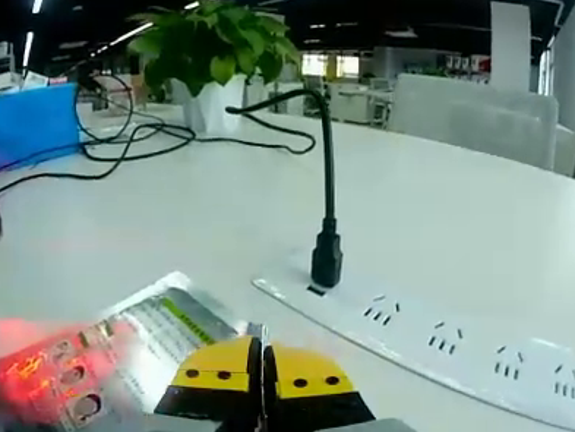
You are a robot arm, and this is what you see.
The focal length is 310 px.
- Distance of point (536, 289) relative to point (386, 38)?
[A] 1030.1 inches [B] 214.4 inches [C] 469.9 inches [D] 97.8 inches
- B
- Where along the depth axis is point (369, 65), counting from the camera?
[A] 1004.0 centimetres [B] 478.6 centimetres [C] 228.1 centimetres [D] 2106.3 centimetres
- B
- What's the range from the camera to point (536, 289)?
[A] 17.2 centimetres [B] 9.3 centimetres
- A
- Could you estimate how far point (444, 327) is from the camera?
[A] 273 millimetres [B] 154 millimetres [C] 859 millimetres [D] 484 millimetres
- B
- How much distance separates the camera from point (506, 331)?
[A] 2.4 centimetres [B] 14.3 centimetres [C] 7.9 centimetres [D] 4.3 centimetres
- B
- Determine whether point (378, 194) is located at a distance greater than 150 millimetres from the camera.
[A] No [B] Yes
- B
